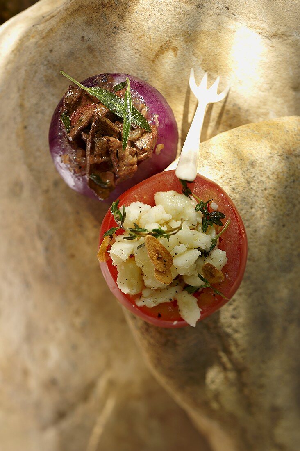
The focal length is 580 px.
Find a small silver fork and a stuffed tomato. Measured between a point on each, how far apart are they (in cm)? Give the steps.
Small silver fork: pixel (196, 126), depth ≈ 30.8 cm
Stuffed tomato: pixel (173, 249), depth ≈ 27.6 cm
Difference in the image plane ≈ 6.6 cm
Depth difference = 30.8 − 27.6 = 3.2 cm
Straight-line distance = √(difference in the image plane² + depth difference²) = √(6.6² + 3.2²) = 7.3 cm
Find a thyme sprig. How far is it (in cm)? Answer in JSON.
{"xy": [136, 228], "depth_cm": 27.7}
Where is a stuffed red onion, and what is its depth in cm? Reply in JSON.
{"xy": [104, 134], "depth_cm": 29.4}
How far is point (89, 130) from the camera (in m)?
0.295
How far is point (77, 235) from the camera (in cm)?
38.4
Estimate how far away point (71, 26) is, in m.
0.341
